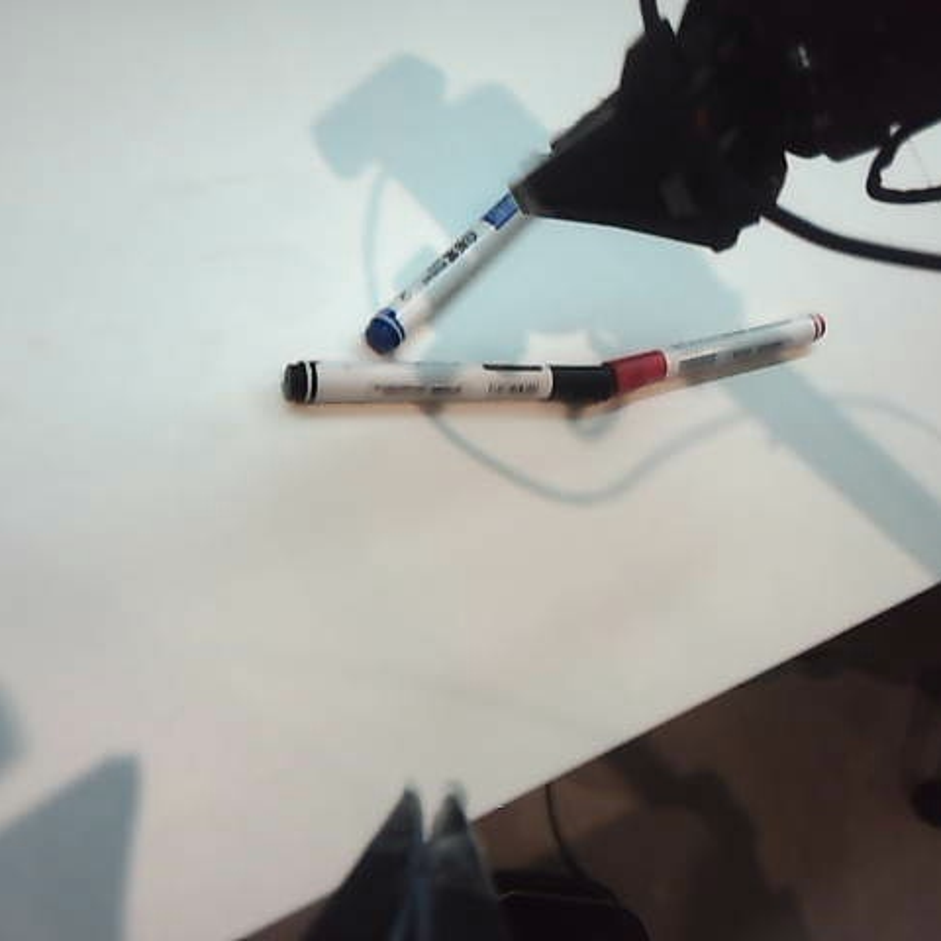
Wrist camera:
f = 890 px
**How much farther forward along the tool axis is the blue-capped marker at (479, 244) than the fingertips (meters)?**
~0.328 meters

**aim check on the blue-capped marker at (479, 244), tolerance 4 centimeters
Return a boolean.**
True

